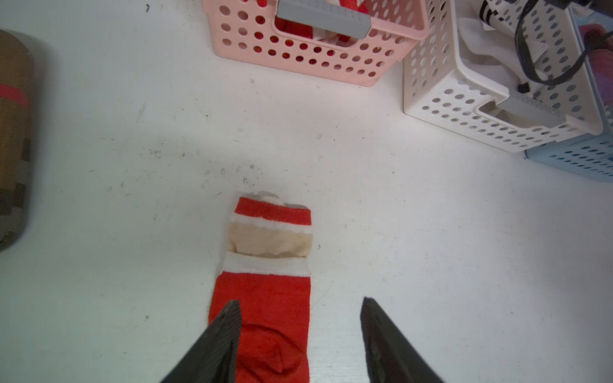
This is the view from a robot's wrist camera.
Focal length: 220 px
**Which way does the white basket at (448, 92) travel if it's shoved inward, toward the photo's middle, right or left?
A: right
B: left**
B

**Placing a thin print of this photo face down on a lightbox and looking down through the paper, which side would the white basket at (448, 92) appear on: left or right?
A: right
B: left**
B

